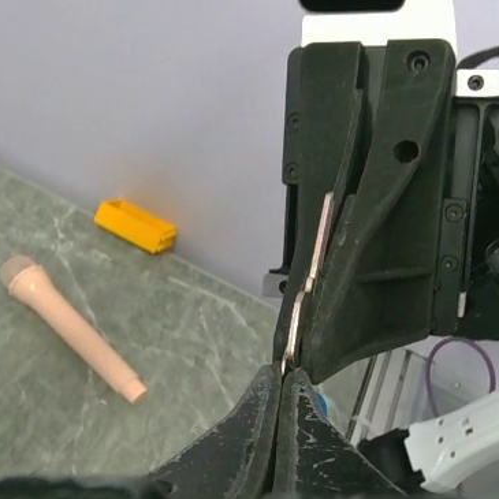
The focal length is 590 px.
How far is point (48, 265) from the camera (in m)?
0.77
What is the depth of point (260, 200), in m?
0.81
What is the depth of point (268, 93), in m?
0.71
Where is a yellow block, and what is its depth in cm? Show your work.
Position in the image: (122, 218)
Edges: (99, 206), (172, 244)
Apparent span = sqrt((172 - 99)^2 + (244 - 206)^2) = 82 px
Real span: about 11.3 cm
Depth = focal length * real span / apparent span = 590 * 11.3 / 82 = 81.3 cm
